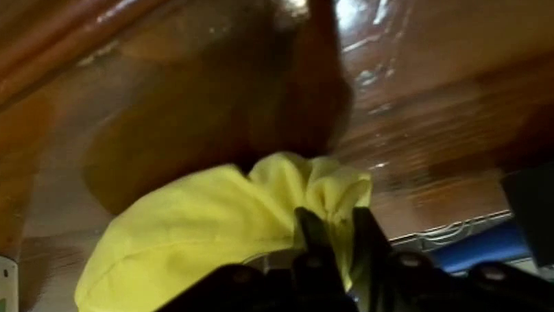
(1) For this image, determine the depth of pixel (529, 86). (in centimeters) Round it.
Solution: 18
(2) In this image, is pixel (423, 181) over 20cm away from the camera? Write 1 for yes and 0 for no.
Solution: 1
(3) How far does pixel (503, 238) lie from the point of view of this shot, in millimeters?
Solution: 238
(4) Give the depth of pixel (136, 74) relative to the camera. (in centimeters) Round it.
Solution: 14
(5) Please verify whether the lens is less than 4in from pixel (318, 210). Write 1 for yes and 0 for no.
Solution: 0
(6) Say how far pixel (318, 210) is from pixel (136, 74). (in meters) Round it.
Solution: 0.07
